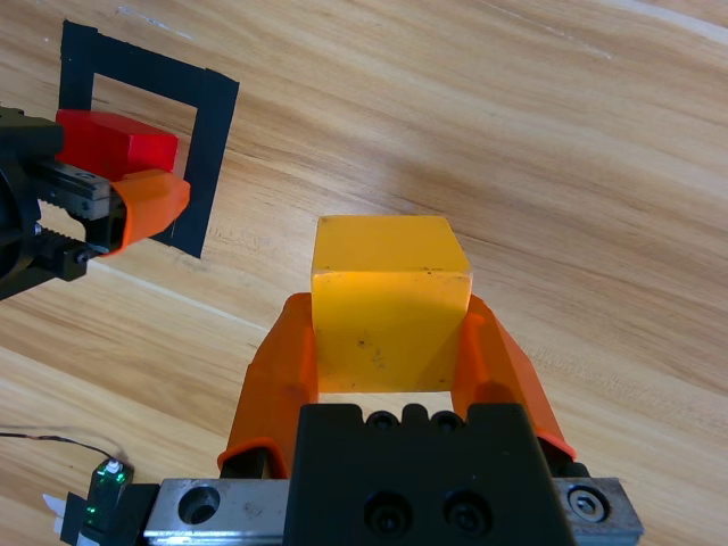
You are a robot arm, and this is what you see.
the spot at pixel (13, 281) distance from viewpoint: 17 centimetres
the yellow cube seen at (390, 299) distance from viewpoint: 12 centimetres
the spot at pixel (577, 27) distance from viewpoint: 20 centimetres
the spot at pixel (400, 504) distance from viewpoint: 7 centimetres
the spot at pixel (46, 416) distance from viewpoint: 33 centimetres
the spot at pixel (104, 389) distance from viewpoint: 31 centimetres
